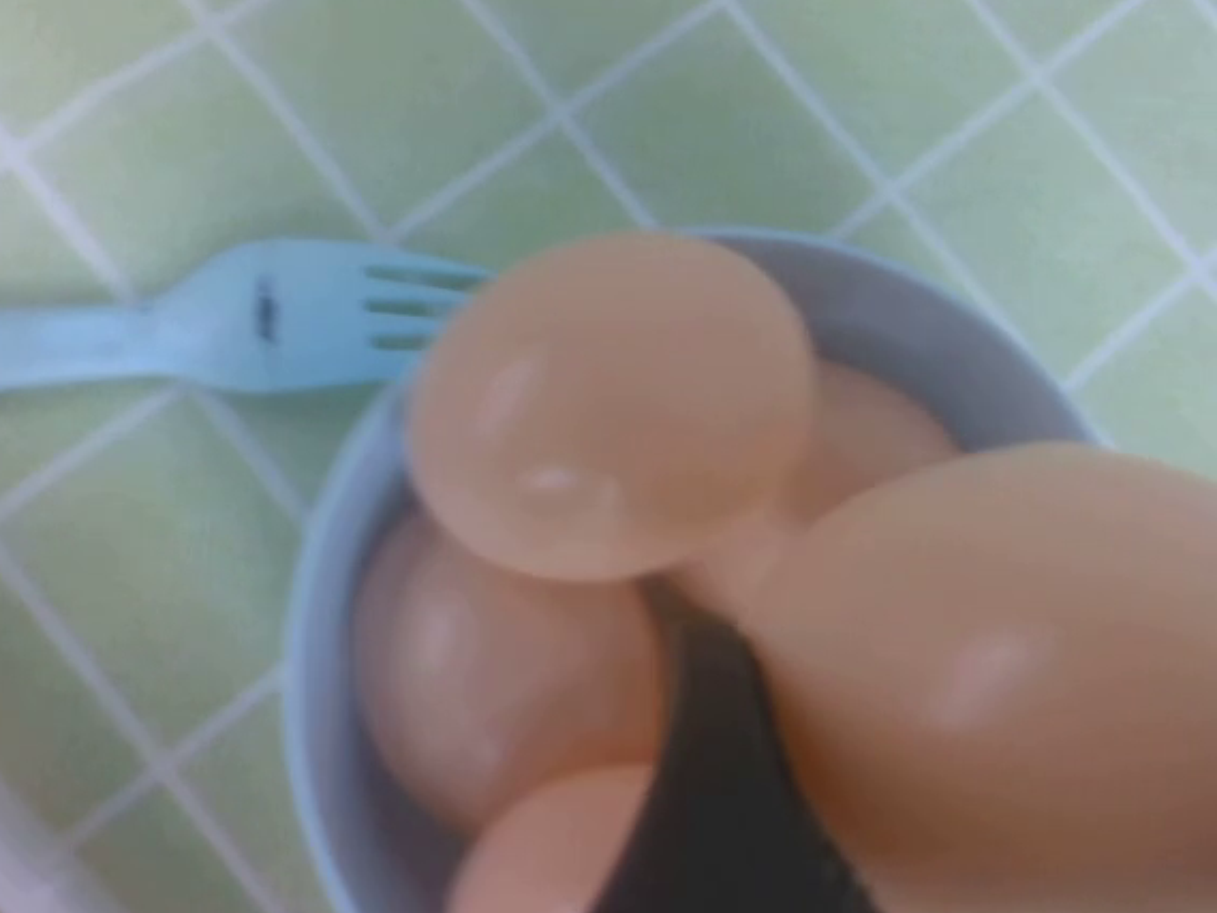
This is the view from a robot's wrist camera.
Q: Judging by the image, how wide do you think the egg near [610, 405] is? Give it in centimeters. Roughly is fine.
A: 5 centimeters.
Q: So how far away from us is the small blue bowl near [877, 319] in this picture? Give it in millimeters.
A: 196 millimeters.
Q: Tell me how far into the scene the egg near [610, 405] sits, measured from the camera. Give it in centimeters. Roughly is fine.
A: 16 centimeters.
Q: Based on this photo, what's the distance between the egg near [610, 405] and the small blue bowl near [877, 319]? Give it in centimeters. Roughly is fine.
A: 6 centimeters.
